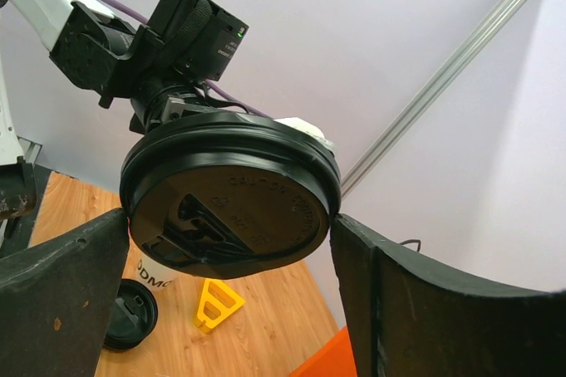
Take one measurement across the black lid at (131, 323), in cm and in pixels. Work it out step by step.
Real size ≈ 9.0 cm
Edge pixels: (126, 349), (141, 284)
Size in pixels = √((141 - 126)² + (349 - 284)²) = 67 px
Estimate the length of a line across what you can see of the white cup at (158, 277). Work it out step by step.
Real size ≈ 6.3 cm
Edge pixels: (137, 266), (170, 284)
Size in pixels = √((170 - 137)² + (284 - 266)²) = 38 px
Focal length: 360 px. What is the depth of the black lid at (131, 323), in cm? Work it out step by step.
Depth = focal length × real size / size in pixels = 360 × 9.0 / 67 = 48.4 cm
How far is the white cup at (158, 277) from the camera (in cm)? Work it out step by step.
Depth = focal length × real size / size in pixels = 360 × 6.3 / 38 = 59.7 cm
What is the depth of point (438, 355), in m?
0.066
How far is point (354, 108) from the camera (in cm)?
88.0
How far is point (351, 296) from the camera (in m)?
0.117
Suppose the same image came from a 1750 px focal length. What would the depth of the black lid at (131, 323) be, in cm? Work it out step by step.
Depth = focal length × real size / size in pixels = 1750 × 9.0 / 67 = 235.1 cm
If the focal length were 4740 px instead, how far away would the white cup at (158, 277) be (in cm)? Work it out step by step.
Depth = focal length × real size / size in pixels = 4740 × 6.3 / 38 = 785.8 cm
